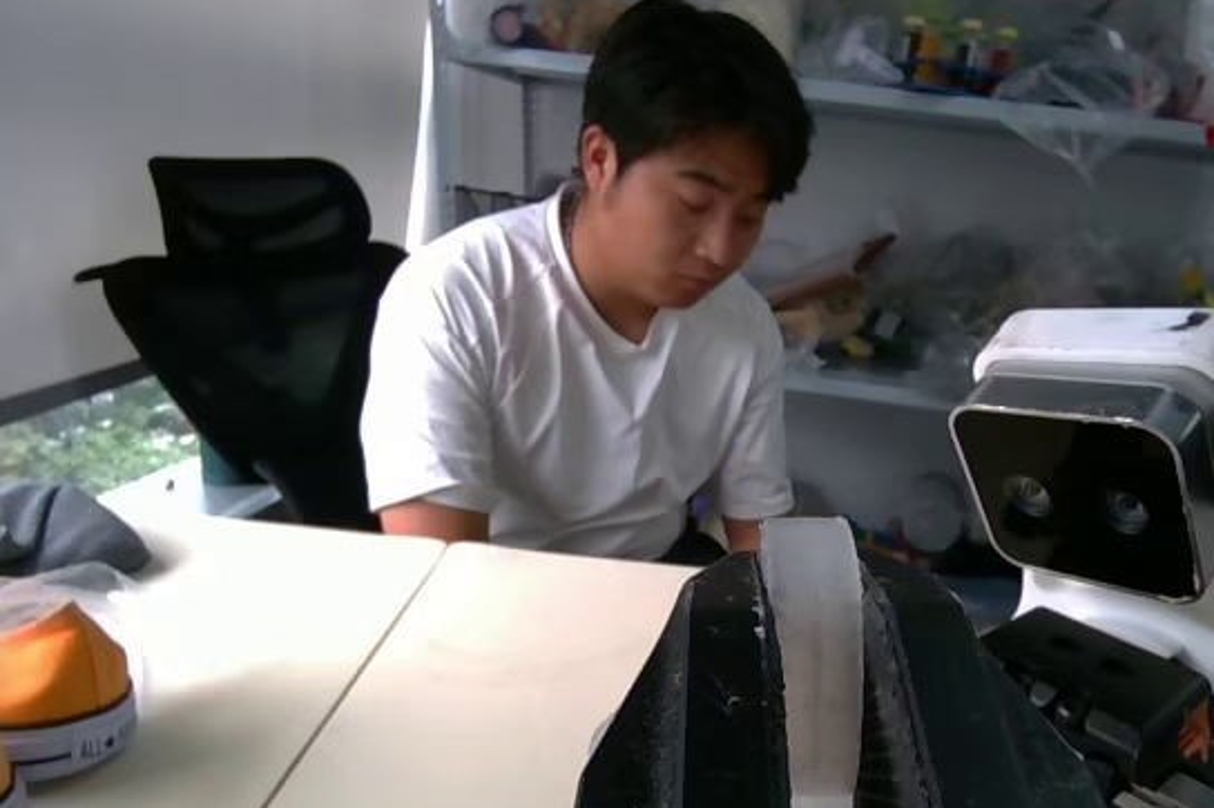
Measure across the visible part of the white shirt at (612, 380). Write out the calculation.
Real size ≈ 44.9 cm
Edge pixels: (371, 356), (781, 398)
Size in the image = sqrt((781 - 371)^2 + (398 - 356)^2) = 412 px
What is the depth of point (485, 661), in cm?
52.0
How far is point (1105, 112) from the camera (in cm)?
130.1
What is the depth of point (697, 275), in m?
0.83
